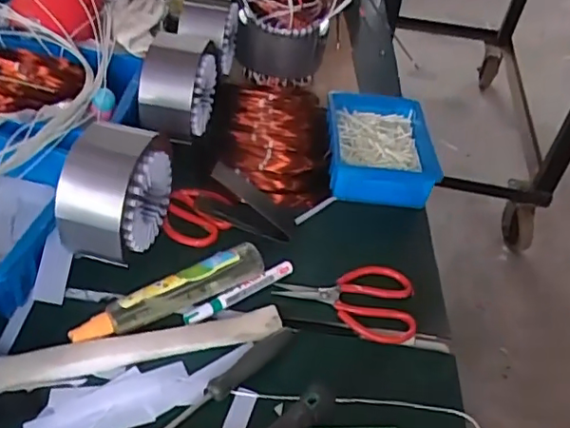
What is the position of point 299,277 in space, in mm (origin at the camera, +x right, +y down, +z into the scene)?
(17, 73, 674)

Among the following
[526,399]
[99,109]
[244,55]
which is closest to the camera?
[99,109]

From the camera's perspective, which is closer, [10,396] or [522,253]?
[10,396]

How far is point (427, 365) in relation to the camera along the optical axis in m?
0.61

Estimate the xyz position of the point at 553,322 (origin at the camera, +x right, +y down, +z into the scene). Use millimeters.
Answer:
(764, 310, 1701)

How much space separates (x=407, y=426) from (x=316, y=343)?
11.9 cm

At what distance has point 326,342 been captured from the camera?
0.61 meters

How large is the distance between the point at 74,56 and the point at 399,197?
49.2 cm

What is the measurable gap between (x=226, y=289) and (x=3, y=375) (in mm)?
235

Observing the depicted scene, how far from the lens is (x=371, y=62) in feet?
3.43

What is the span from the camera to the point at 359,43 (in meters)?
1.00

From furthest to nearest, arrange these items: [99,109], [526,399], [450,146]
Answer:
[450,146] → [526,399] → [99,109]

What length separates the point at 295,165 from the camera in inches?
30.54

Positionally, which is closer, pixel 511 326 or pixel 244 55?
pixel 244 55

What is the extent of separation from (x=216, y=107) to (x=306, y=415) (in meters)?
0.49

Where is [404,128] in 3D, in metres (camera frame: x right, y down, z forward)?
(0.178, -0.127, 0.880)

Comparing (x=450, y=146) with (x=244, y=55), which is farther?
(x=450, y=146)

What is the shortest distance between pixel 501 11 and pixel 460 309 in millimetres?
1315

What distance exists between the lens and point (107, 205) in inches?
23.22

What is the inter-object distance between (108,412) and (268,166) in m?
0.37

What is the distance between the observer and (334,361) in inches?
23.65

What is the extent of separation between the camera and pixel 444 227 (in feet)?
5.29

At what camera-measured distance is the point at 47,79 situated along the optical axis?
76.0 cm
